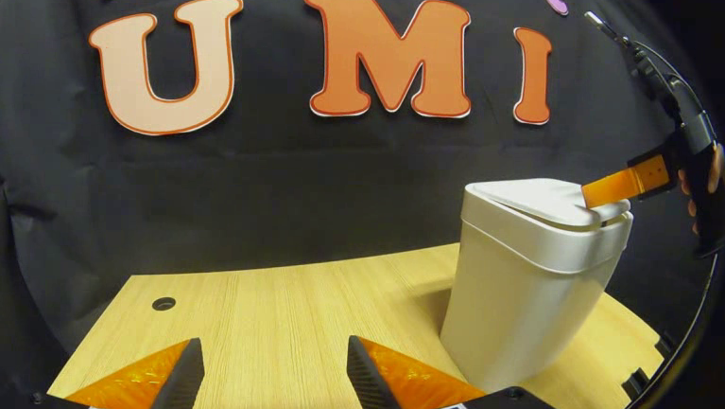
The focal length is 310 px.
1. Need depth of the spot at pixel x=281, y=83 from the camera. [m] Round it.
Close to 0.50 meters.
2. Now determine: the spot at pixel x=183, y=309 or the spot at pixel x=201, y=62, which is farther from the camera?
It's the spot at pixel x=183, y=309.
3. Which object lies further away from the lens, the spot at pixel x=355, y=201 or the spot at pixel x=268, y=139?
The spot at pixel x=355, y=201 sits farther back.
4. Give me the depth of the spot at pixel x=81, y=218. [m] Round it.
Approximately 0.42 meters.
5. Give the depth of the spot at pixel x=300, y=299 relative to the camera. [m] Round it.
Estimated at 0.60 meters.
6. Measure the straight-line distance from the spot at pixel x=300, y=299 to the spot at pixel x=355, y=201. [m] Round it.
That's roughly 0.27 meters.
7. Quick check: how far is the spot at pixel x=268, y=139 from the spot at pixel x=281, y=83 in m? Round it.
Straight line: 0.12 meters.
